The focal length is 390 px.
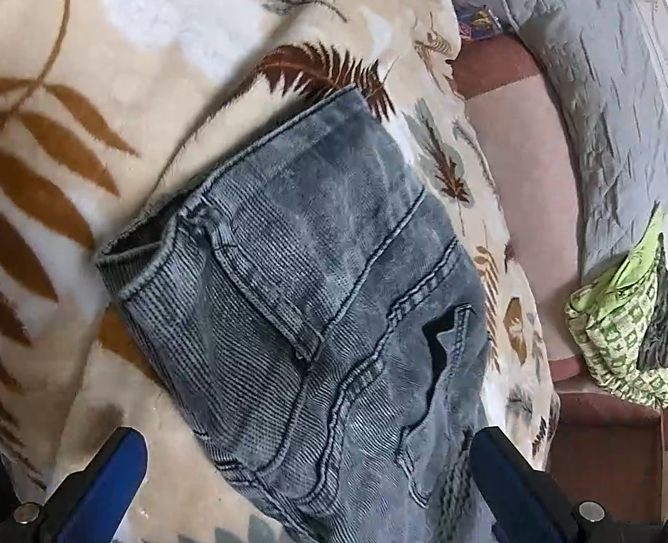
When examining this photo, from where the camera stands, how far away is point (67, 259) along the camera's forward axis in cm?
9.4

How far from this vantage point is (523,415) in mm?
501

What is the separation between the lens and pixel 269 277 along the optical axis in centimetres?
11.7

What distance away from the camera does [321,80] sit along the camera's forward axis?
178 mm

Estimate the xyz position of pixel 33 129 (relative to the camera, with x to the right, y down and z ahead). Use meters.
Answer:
(-0.090, -0.048, 0.087)

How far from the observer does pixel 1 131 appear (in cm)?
7.9

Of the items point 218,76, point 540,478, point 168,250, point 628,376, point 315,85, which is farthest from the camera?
point 628,376

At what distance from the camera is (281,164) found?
0.131m

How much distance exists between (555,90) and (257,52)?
615 millimetres

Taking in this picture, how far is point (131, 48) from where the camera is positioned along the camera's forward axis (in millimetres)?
115

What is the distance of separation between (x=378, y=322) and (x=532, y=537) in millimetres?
107

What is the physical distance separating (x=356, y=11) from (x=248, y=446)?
9.59 inches

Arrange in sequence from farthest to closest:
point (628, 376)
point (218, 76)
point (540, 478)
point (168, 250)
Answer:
point (628, 376) → point (218, 76) → point (168, 250) → point (540, 478)

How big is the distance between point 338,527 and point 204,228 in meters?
0.114

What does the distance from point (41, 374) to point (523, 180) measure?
0.722 meters

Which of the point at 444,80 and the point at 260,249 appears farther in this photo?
the point at 444,80

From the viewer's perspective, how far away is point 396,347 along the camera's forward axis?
172 mm

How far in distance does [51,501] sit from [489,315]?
448 millimetres

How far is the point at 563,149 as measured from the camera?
23.24 inches

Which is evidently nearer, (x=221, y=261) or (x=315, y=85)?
(x=221, y=261)

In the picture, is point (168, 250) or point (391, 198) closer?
point (168, 250)

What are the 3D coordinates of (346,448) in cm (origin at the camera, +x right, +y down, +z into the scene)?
(0.5, 6.6, 13.3)

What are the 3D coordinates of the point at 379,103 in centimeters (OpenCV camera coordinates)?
(3.7, -13.4, 28.5)
